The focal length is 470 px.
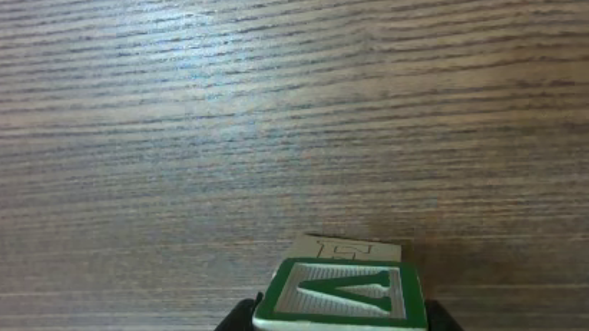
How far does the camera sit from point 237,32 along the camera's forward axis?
0.136 meters

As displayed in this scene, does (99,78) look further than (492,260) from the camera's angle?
Yes

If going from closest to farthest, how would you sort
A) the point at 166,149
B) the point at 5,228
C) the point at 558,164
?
1. the point at 558,164
2. the point at 166,149
3. the point at 5,228

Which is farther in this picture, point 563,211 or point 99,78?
point 99,78

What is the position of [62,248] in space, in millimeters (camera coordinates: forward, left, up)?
(169, 80, -29)

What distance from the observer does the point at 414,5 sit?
12.0 centimetres

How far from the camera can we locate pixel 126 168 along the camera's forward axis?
0.155 meters

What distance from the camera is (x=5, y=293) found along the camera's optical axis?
0.181m

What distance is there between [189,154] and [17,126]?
0.064 meters

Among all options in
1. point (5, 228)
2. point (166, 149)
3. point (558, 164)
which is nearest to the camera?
point (558, 164)

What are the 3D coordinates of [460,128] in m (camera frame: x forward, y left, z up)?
(0.122, -0.045, 0.010)

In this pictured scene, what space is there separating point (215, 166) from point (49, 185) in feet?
0.204

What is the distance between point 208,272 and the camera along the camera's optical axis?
154 millimetres

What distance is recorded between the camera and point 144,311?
0.165m

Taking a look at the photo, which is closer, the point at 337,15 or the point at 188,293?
the point at 337,15

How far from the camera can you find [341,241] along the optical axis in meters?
0.135

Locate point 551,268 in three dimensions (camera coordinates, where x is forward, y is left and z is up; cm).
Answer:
(12.2, -7.1, -2.9)

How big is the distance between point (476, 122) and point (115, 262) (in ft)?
0.411

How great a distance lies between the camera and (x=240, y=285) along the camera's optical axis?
0.497 ft

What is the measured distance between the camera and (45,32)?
0.507 ft

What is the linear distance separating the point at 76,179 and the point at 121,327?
53mm
